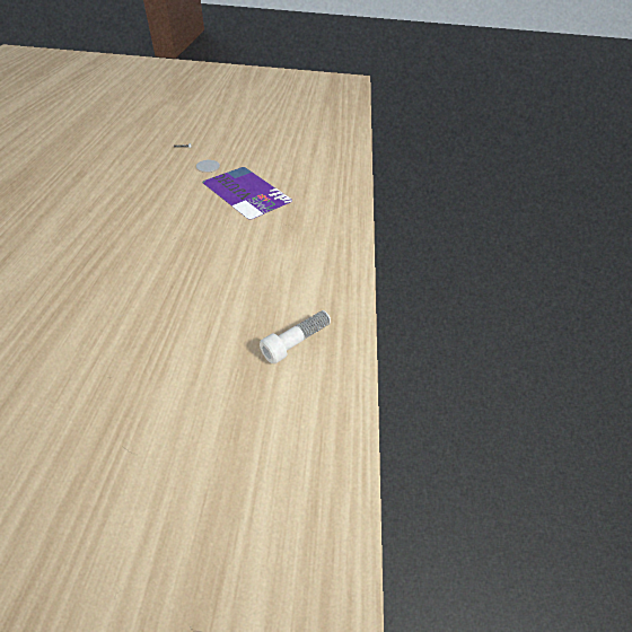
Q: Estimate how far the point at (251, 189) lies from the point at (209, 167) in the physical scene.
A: 6.2 cm
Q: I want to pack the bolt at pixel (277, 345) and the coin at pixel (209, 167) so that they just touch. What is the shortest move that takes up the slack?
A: 23.8 cm
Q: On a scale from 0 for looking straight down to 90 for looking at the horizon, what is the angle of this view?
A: 42°
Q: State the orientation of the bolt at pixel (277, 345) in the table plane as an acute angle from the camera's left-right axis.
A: 40°
